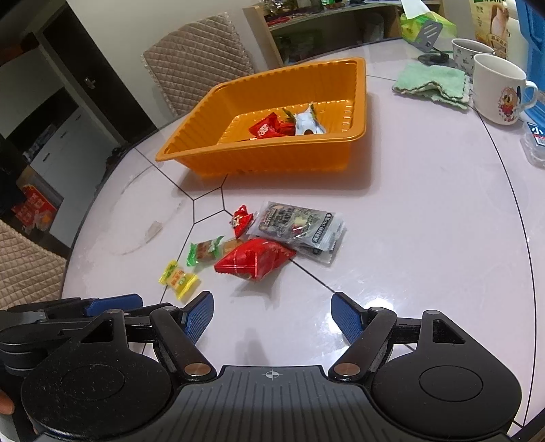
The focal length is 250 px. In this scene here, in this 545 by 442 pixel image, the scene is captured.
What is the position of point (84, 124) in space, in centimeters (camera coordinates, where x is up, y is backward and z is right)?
(125.4, -210.2, -213.0)

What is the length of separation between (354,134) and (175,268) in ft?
0.762

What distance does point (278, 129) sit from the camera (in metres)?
0.316

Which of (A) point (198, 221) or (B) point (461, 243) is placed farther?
(A) point (198, 221)

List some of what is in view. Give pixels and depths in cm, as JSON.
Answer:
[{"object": "chair", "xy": [201, 65], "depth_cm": 91.9}, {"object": "orange tray", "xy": [259, 156], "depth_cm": 28.5}]

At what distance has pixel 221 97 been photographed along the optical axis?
411 millimetres

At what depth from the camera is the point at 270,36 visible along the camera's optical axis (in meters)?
0.750

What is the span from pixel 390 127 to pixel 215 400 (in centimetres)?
34.7

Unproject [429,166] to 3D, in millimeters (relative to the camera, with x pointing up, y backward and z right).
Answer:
(78, -239, 175)

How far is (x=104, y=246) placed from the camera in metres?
0.379

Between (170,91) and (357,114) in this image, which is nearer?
(357,114)

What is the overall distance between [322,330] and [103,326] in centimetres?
16.5

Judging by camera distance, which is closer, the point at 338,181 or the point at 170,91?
the point at 338,181

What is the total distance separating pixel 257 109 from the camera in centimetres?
41.8

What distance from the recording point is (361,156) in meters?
0.281

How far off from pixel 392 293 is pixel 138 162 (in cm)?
55.9

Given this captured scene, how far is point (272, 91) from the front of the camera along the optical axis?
382 millimetres

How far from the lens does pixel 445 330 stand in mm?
70
